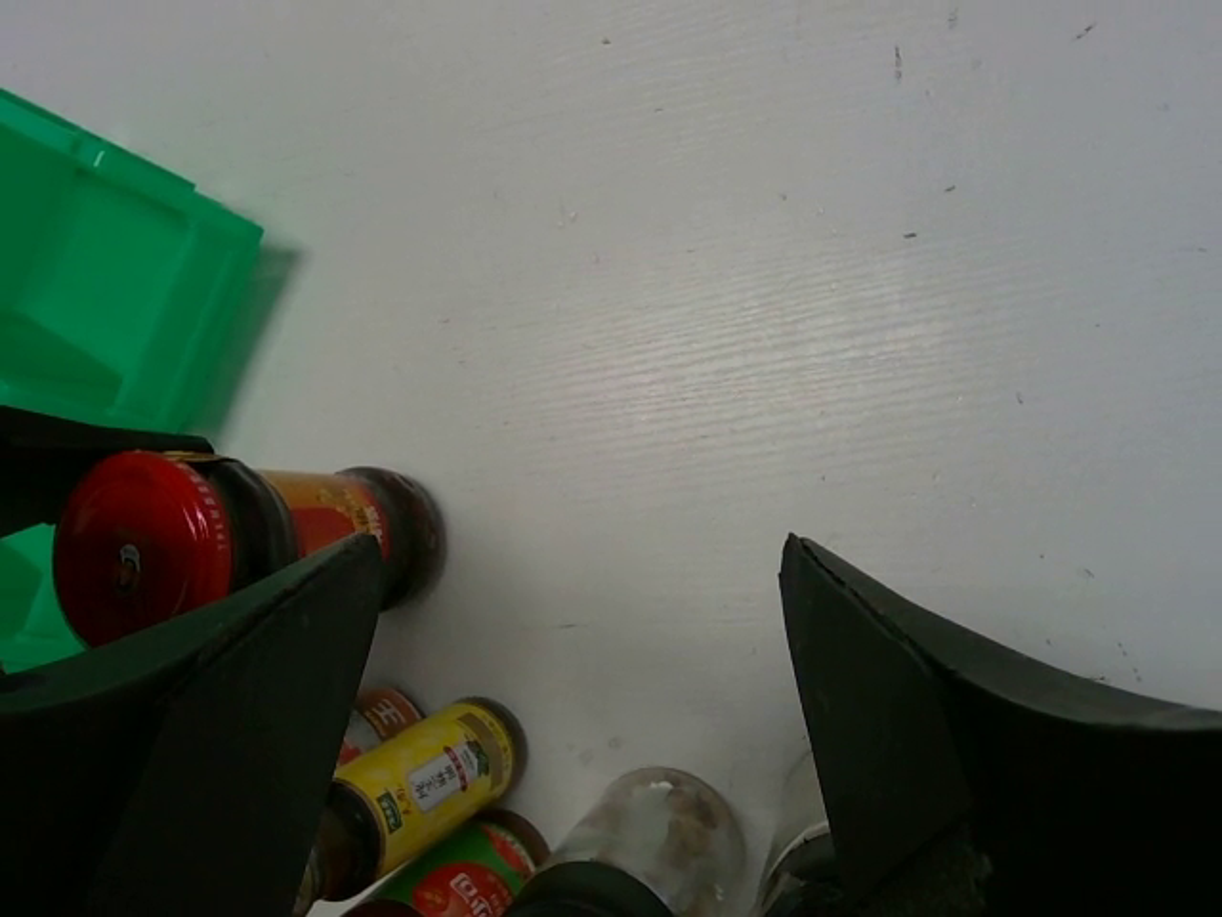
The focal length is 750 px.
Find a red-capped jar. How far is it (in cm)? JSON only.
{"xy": [163, 533], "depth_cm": 22.0}
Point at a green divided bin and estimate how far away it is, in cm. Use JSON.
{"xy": [125, 268], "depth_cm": 40.8}
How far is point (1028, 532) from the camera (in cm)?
26.8
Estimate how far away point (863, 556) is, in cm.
28.6
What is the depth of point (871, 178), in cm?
29.1
